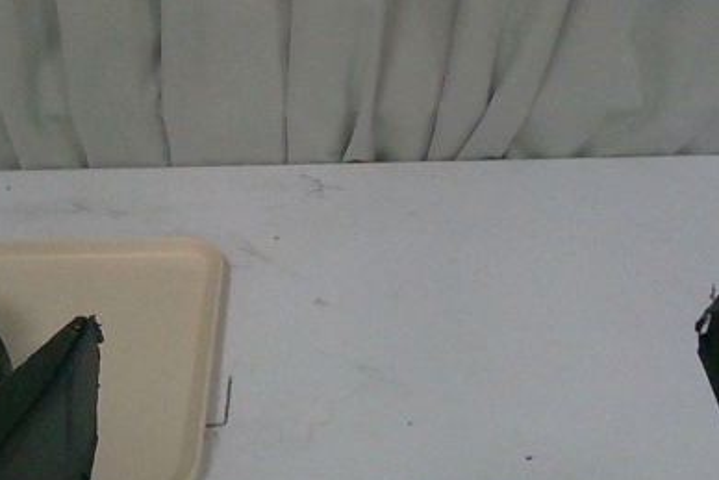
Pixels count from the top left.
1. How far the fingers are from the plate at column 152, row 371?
The plate at column 152, row 371 is 379 millimeters away.
